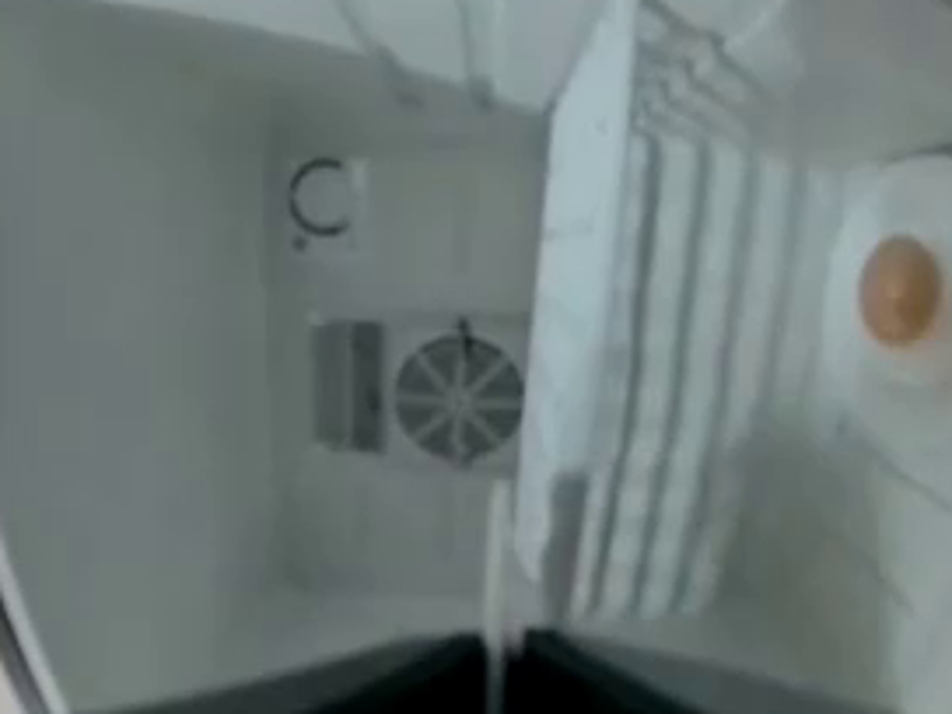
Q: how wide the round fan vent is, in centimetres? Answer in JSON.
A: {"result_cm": 8.2}
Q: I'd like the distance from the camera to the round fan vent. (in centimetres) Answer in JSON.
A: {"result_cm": 32.7}
